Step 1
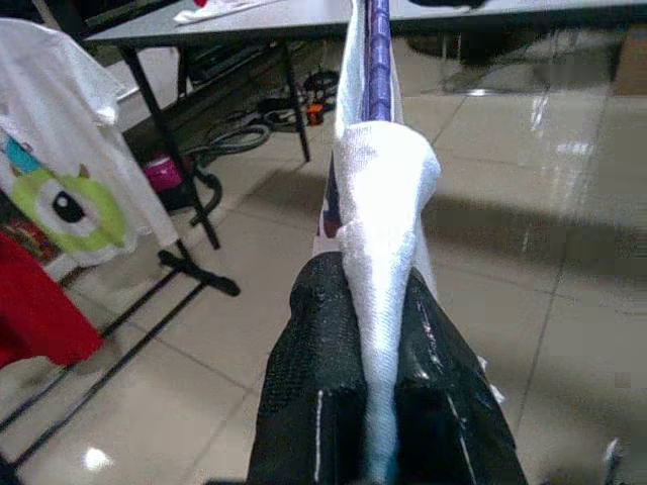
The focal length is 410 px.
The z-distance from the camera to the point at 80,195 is 913 mm.
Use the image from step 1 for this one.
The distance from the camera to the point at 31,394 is 1033 mm.
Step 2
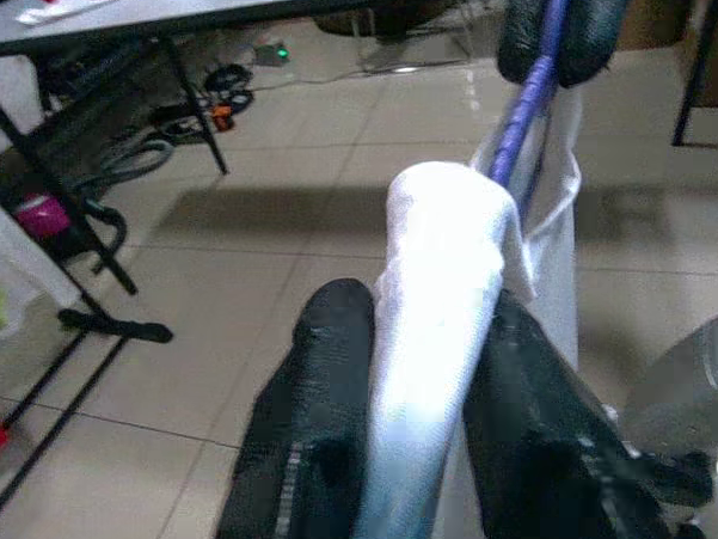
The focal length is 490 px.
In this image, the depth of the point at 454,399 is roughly 69 mm.
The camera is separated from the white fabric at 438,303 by 77 mm.
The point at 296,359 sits 68 mm from the camera.
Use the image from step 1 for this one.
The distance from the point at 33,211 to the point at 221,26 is 579 mm.
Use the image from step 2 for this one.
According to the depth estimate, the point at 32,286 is 980 mm from the camera.
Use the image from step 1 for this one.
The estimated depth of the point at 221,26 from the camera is 768 mm.
